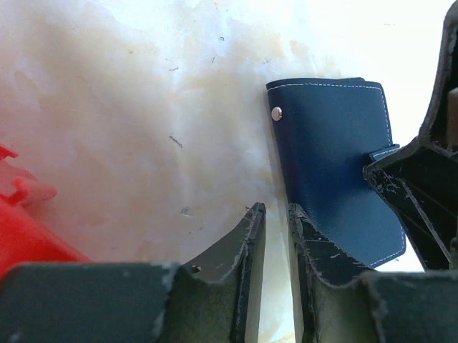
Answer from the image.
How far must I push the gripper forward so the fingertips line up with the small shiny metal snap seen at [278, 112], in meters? 0.040
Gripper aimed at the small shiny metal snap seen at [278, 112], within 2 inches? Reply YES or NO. YES
